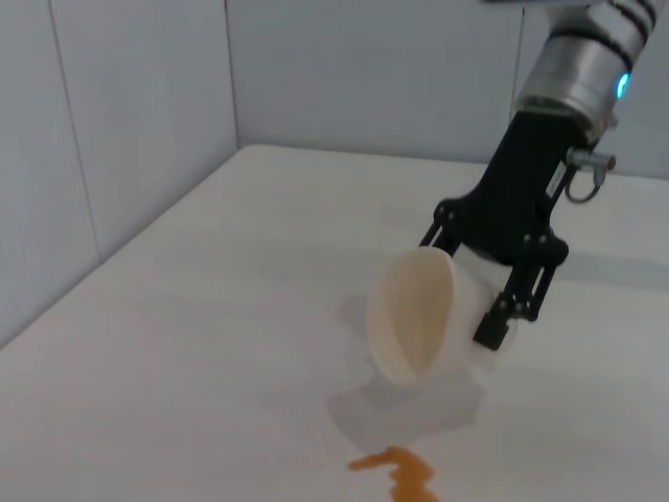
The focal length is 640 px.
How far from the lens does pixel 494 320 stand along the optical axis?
38.1 cm

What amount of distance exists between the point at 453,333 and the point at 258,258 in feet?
1.00

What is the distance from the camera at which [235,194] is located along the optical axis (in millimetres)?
784

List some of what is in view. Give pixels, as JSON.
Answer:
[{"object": "paper cup", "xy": [417, 319]}]

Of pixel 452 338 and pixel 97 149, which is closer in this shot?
pixel 452 338

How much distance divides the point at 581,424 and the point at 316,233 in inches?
13.46

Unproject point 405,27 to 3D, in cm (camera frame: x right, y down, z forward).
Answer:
(9.9, -28.9, 81.9)

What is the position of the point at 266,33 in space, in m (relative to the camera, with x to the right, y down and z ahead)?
(-0.083, -0.295, 0.861)

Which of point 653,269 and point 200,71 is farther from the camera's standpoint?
point 200,71

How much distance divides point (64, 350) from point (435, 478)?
0.30 meters

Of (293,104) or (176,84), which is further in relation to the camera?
(293,104)

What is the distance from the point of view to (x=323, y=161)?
2.932 ft

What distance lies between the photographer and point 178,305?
56.2 cm

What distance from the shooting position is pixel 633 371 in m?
0.49

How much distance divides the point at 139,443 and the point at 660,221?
61.8cm

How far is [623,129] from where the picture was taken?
832 mm

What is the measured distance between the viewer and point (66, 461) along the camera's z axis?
0.40 m

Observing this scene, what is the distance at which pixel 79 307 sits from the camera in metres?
0.56
